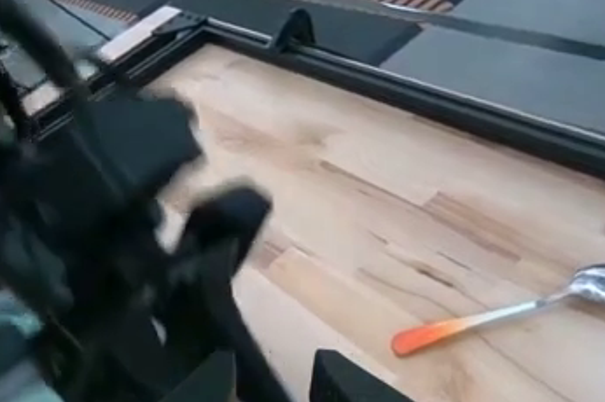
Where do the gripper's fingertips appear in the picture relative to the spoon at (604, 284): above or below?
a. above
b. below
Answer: b
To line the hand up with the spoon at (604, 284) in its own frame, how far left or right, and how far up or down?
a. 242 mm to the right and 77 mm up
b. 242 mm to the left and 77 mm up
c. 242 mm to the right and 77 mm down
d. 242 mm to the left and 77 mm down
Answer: c
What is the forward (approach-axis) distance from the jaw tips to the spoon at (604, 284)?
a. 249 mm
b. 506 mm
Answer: a
